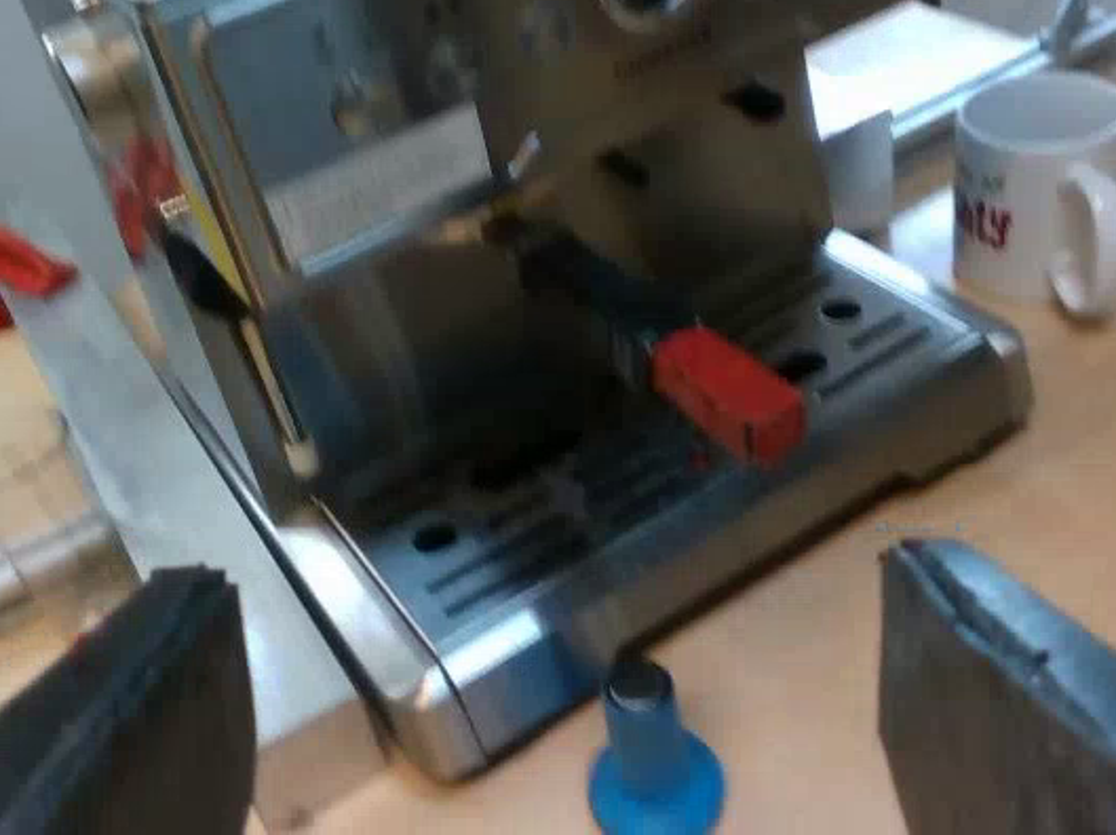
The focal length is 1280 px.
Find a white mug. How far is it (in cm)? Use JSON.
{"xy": [1045, 192], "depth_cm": 62.8}
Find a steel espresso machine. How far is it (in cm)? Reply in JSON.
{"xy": [477, 76], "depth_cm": 38.2}
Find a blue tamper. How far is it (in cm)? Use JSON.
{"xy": [655, 772], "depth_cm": 44.8}
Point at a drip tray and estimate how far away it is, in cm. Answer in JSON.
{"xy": [897, 351], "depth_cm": 57.2}
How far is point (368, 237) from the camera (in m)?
0.387
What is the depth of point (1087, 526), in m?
0.550
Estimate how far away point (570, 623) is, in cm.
49.3
